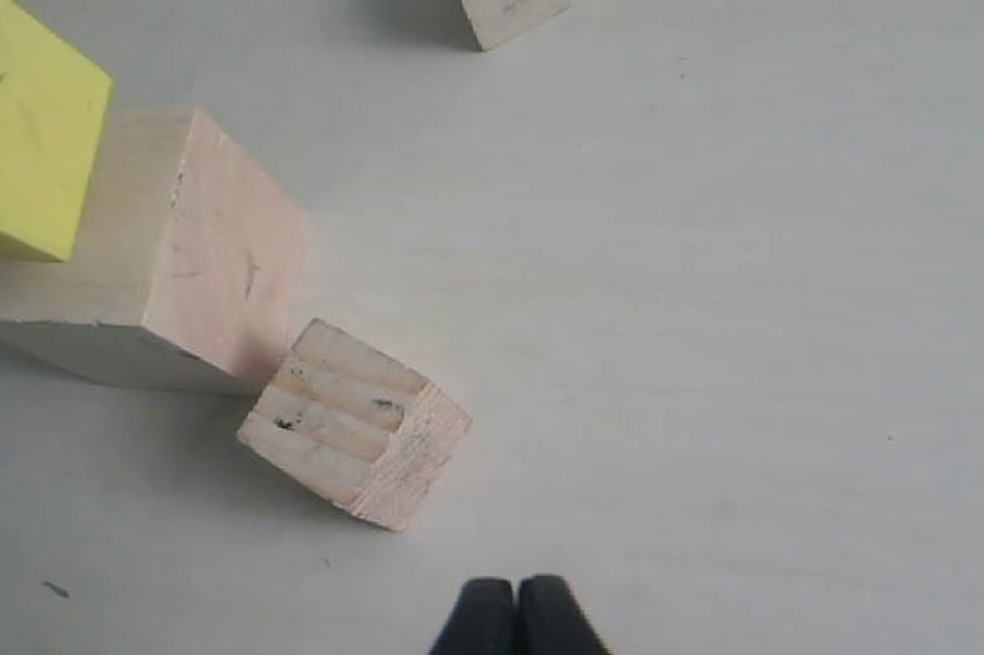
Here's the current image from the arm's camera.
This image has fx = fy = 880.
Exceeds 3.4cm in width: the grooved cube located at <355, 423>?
Yes.

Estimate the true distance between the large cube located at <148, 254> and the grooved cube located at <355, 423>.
8.6cm.

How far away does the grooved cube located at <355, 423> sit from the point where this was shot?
28.5cm.

